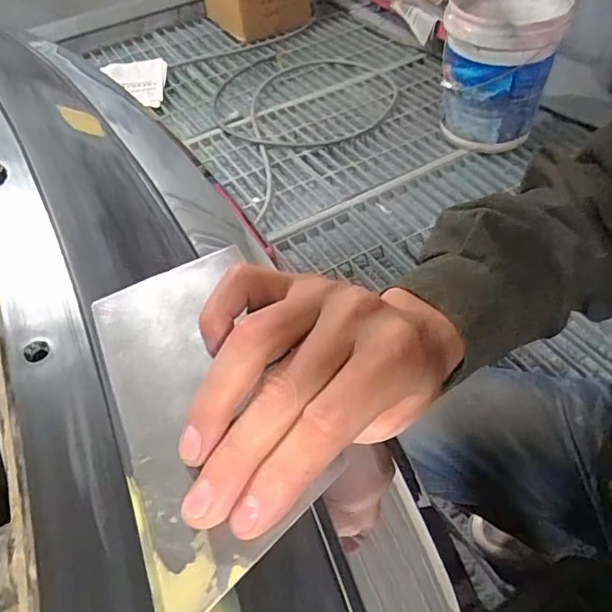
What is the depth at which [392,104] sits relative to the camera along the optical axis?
5.440ft

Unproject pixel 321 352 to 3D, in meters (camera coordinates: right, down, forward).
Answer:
(0.006, 0.017, 0.190)

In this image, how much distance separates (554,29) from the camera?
47.78 inches

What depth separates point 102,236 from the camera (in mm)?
302

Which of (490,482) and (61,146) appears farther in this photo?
(490,482)

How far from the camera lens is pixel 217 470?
0.566 feet

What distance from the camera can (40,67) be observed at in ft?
1.605

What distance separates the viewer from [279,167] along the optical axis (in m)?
1.493

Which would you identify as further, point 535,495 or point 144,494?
point 535,495

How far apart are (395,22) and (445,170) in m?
0.803

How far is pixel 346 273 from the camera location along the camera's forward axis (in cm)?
124.4

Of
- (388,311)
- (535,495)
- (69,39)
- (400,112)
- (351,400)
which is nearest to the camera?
(351,400)

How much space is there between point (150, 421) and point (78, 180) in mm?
206

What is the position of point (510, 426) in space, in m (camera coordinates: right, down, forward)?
(0.222, 0.131, 0.544)

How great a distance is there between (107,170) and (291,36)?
1.911m

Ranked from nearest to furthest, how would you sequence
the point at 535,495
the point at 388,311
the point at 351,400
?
the point at 351,400 → the point at 388,311 → the point at 535,495

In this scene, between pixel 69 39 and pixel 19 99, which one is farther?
pixel 69 39

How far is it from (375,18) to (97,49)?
108.5 centimetres

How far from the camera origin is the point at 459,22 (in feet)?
4.001

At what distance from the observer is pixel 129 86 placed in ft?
5.967

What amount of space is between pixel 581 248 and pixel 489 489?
334 mm

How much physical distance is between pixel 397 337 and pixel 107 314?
0.135 metres

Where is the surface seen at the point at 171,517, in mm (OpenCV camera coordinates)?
(-47, 75, 179)
